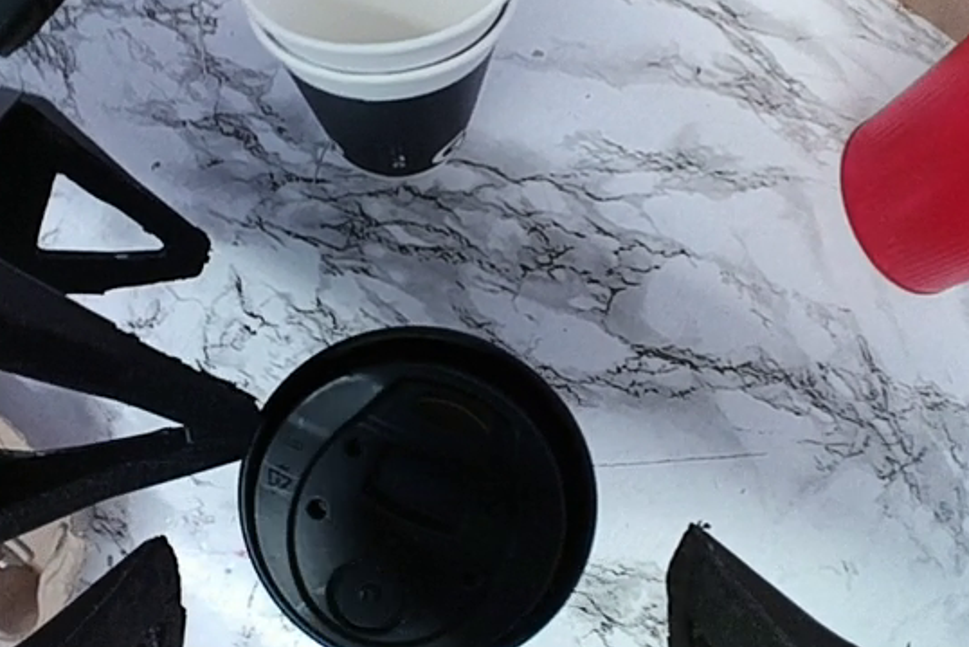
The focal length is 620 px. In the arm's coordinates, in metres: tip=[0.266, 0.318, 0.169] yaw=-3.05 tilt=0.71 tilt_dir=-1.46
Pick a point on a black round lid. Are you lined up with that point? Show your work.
Black round lid: at (420, 473)
Spot straight below the gripper: (428, 541)
Offset right in the image ≈ -0.002 m
Offset up in the image ≈ 0.016 m
Image right, in the arm's axes = (cos(yaw), sin(yaw)) = (cos(-3.05), sin(-3.05)) = (-0.996, -0.091)
Image up, in the arm's axes = (-sin(yaw), cos(yaw)) = (0.091, -0.996)
Move = offset right × image right + offset up × image up = -0.002 × (-0.996, -0.091) + 0.016 × (0.091, -0.996) = (0.003, -0.016) m
Target = tip + move = (0.266, 0.318) + (0.003, -0.016) = (0.269, 0.302) m
Length of the move = √(0.003² + (-0.016)²) = 0.016 m
Lined up (within 0.02 m)? 0.016 < 0.02, so yes
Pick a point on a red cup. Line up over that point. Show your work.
Red cup: at (928, 161)
Spot straight below the gripper: (428, 541)
Offset right in the image ≈ 0.225 m
Offset up in the image ≈ 0.121 m
Image right, in the arm's axes = (cos(yaw), sin(yaw)) = (cos(-3.05), sin(-3.05)) = (-0.996, -0.091)
Image up, in the arm's axes = (-sin(yaw), cos(yaw)) = (0.091, -0.996)
Move = offset right × image right + offset up × image up = 0.225 × (-0.996, -0.091) + 0.121 × (0.091, -0.996) = (-0.213, -0.141) m
Target = tip + move = (0.266, 0.318) + (-0.213, -0.141) = (0.053, 0.177) m
Length of the move = √((-0.213)² + (-0.141)²) = 0.255 m
Already lined up (within 0.02 m)? 0.255 ≥ 0.02, so no
